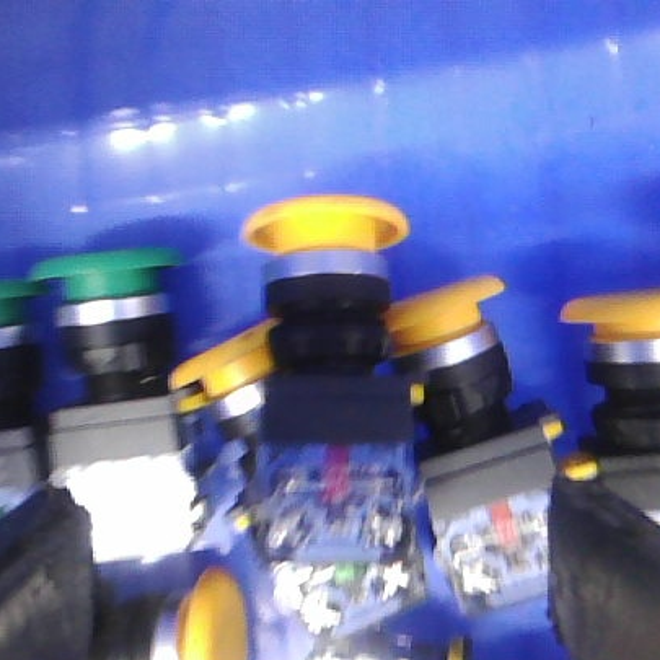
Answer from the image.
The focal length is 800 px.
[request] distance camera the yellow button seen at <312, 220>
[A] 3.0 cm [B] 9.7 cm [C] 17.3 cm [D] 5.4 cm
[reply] [C]
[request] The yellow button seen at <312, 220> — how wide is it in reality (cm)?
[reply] 1.1 cm
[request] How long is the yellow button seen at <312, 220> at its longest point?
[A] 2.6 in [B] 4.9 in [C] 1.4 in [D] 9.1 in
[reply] [C]
